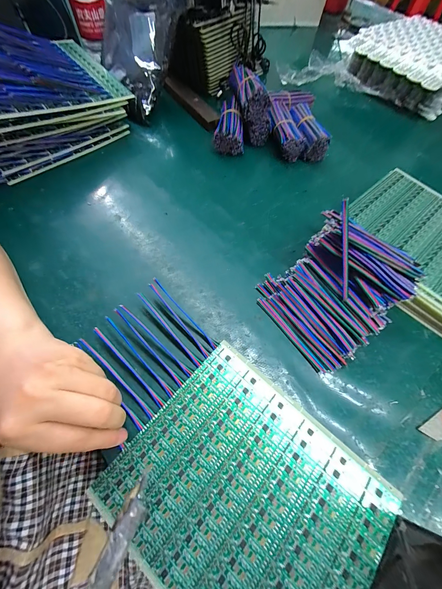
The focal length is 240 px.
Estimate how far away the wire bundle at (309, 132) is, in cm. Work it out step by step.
Opposite edges: (303, 102), (319, 161)
Real size ≈ 10.1 cm
Size in pixels = √((319 − 303)² + (161 − 102)²) = 61 px
Distance from the camera = focal length × real size ÷ size in pixels = 240 × 10.1 ÷ 61 = 39.7 cm
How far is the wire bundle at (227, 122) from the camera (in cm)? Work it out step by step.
Opposite edges: (231, 95), (231, 156)
Real size ≈ 9.8 cm
Size in pixels = 156 − 95 = 61 px
Distance from the camera = focal length × real size ÷ size in pixels = 240 × 9.8 ÷ 61 = 38.6 cm
